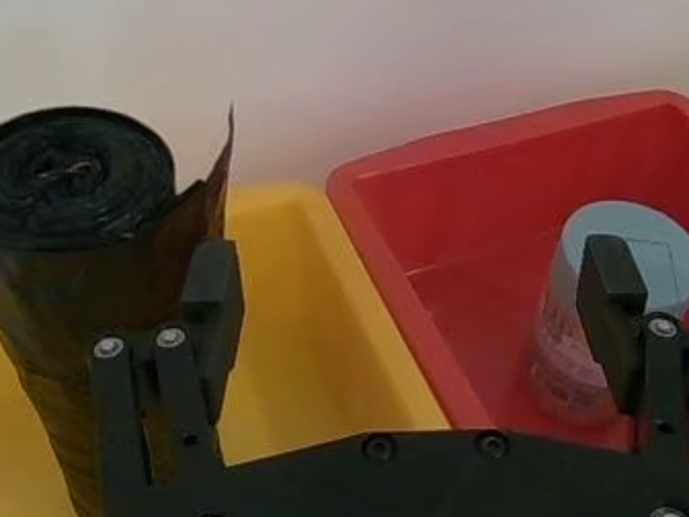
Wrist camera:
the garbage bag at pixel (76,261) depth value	16 centimetres.
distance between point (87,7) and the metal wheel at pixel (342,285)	Metal wheel not found.
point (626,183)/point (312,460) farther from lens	Point (626,183).
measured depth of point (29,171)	17 centimetres.
